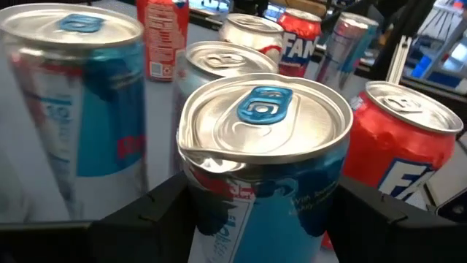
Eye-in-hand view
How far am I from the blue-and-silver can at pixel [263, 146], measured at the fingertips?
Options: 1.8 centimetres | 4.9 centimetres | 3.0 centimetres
4.9 centimetres
